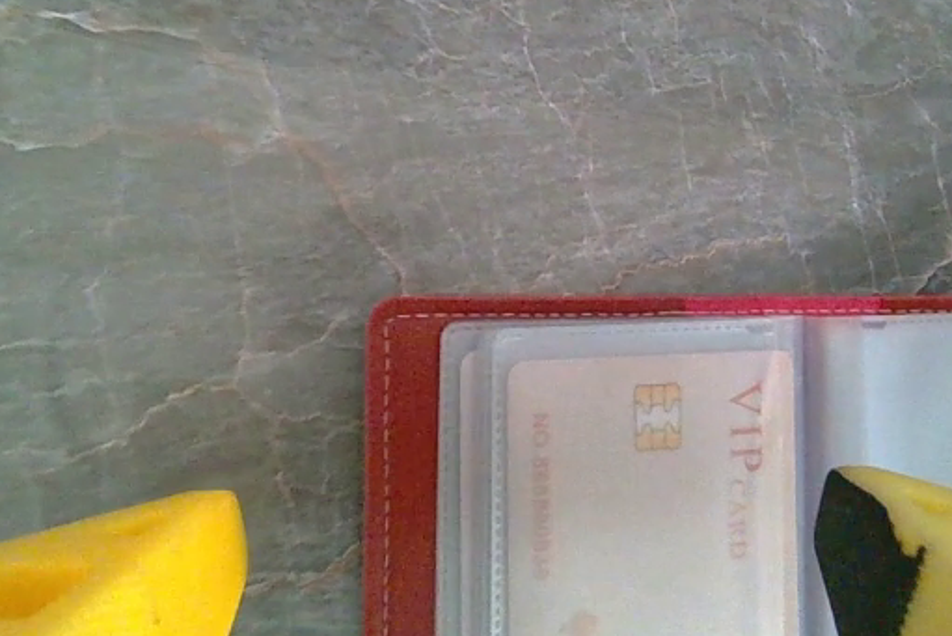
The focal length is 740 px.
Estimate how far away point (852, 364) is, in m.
0.14
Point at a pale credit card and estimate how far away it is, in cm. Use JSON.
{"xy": [651, 493], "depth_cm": 12.8}
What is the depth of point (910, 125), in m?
0.16
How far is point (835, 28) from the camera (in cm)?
15.2
